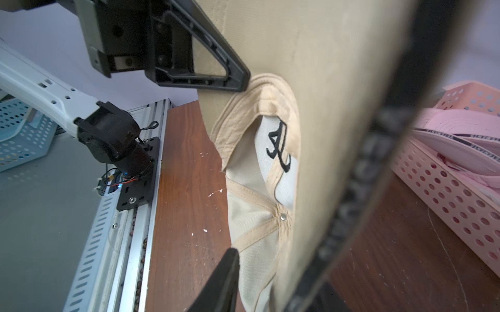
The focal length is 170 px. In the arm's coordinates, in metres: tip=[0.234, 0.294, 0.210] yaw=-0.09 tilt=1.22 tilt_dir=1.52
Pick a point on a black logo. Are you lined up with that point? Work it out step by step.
Black logo: at (279, 145)
Going straight down, the gripper lands at: (277, 303)
Error right in the image ≈ 0.016 m
Error up in the image ≈ 0.069 m
Image right, in the arm's axes = (cos(yaw), sin(yaw)) = (cos(-0.09), sin(-0.09)) = (0.996, -0.090)
Image up, in the arm's axes = (-sin(yaw), cos(yaw)) = (0.090, 0.996)
Move = error right × image right + error up × image up = 0.016 × (0.996, -0.090) + 0.069 × (0.090, 0.996) = (0.022, 0.067) m
New position = tip + move = (0.234, 0.294) + (0.022, 0.067) = (0.256, 0.361) m
Length of the move = √(0.022² + 0.067²) = 0.071 m
Lined up (within 0.02 m)? 0.071 ≥ 0.02, so no
